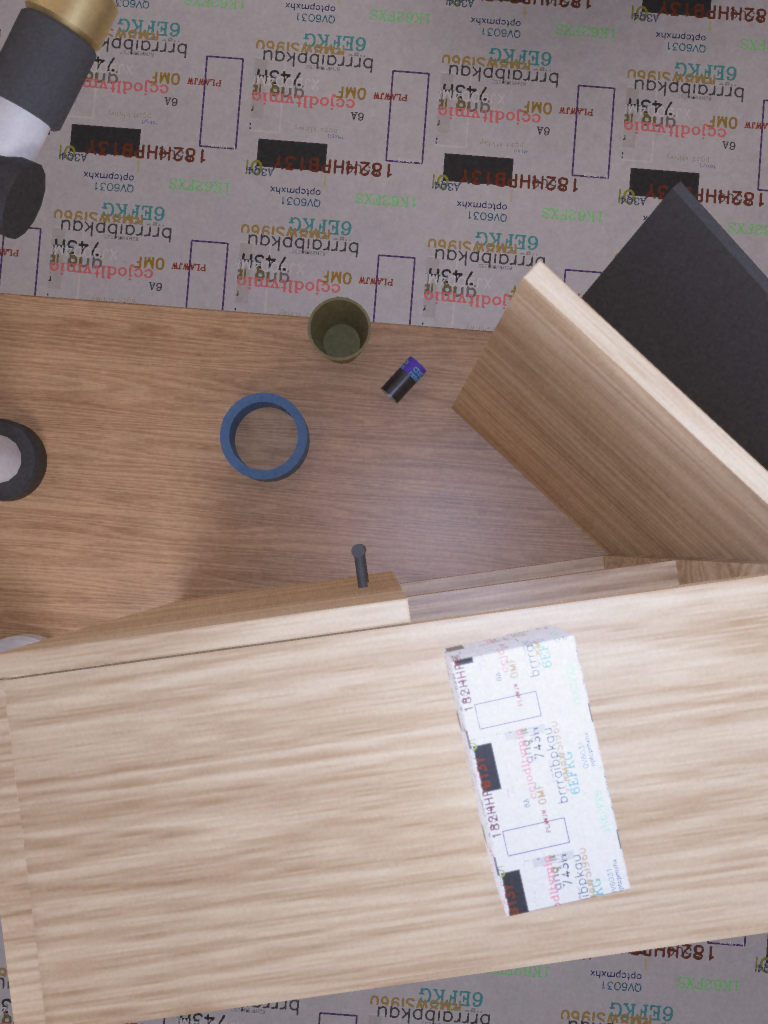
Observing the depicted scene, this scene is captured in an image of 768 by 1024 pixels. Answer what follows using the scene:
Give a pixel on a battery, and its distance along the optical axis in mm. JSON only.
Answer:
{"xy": [403, 379], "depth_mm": 1178}

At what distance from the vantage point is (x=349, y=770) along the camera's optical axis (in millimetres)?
598

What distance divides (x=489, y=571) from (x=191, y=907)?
651mm

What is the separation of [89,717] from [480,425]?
647mm

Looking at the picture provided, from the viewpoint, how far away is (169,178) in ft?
6.75

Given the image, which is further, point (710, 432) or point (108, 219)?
point (108, 219)

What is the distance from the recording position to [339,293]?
80.80 inches

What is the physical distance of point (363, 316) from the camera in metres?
1.14

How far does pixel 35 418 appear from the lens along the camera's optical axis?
1.20 metres

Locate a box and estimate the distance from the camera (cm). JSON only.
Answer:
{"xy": [536, 769], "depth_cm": 53.0}

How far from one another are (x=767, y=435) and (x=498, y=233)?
1208 mm

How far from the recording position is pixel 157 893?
23.45 inches

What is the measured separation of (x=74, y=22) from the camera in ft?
2.87

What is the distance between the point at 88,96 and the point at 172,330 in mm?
1106

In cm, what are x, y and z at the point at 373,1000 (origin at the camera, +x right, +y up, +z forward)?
(-2.0, -94.3, 201.2)

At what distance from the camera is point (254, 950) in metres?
0.59

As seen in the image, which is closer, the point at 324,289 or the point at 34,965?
the point at 34,965

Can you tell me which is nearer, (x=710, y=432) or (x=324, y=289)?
(x=710, y=432)

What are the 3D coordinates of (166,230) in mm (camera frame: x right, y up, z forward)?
(-428, 555, 2054)
